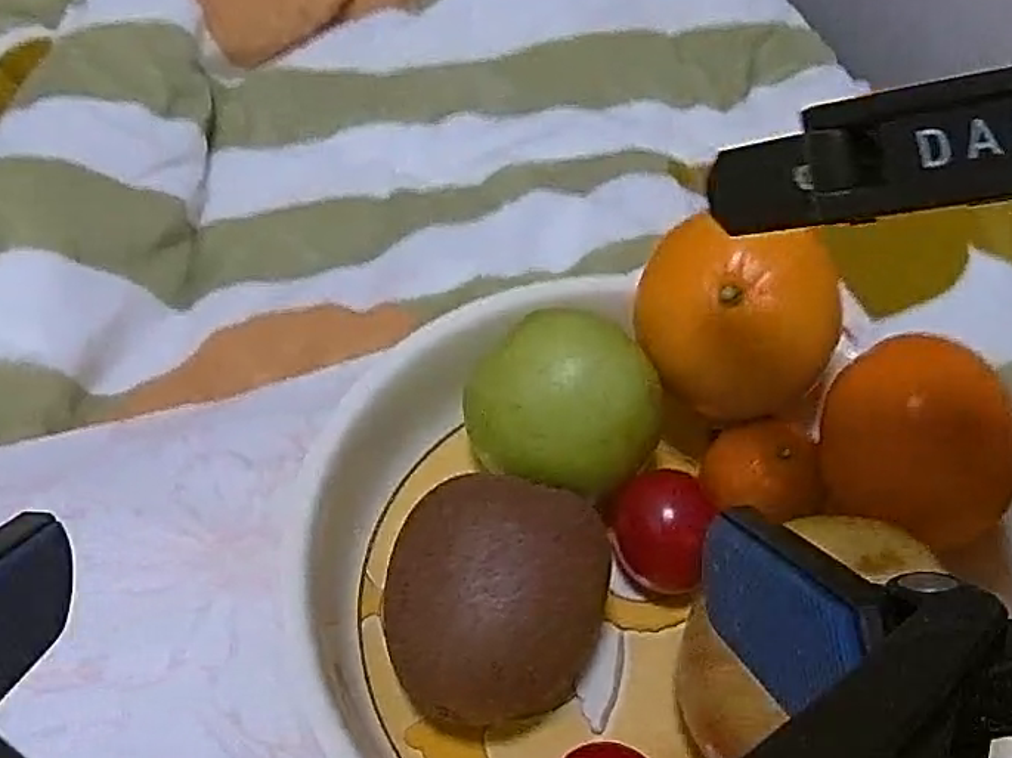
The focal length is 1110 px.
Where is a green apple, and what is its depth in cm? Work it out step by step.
Pixel: (563, 402)
Edges: (472, 373), (661, 424)
Size in the image = √((661 − 472)² + (424 − 373)²) = 196 px
Physical size ≈ 5.1 cm
Distance = focal length × physical size / size in the image = 1110 × 5.1 / 196 = 28.9 cm
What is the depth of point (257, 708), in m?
0.262
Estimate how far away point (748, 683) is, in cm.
22.2
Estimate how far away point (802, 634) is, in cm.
11.1
